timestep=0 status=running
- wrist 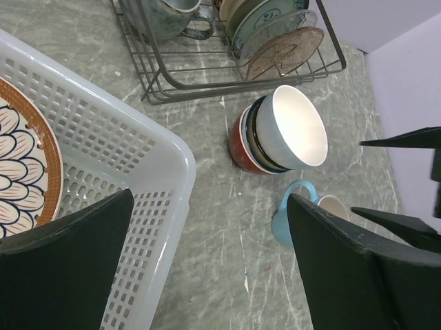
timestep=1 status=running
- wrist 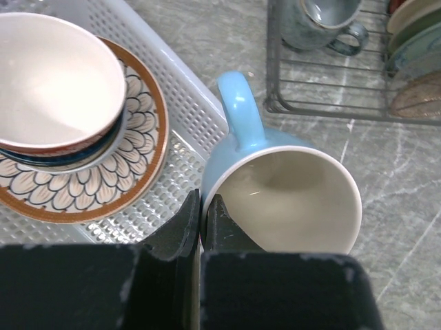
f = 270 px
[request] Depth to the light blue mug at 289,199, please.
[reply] 0.182 metres
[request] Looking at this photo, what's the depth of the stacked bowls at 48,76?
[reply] 0.236 metres
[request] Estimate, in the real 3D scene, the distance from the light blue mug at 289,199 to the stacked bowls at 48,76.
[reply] 0.230 metres
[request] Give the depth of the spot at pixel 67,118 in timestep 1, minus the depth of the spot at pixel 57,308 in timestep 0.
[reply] 0.160 metres
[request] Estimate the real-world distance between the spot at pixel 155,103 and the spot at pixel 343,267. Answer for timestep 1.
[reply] 0.296 metres
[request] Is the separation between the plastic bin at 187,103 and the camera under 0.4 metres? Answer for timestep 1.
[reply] Yep
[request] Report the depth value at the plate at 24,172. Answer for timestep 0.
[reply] 0.235 metres
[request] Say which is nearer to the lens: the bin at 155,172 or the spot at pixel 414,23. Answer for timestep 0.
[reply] The bin at 155,172
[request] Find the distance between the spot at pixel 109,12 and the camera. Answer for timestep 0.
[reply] 0.389 metres
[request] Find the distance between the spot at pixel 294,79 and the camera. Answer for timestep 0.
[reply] 0.605 metres
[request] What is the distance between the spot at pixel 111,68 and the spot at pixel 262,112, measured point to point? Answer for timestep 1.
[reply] 0.235 metres
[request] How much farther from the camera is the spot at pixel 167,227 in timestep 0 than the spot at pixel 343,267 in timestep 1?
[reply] 0.221 metres
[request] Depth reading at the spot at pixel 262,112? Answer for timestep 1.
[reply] 0.402 metres
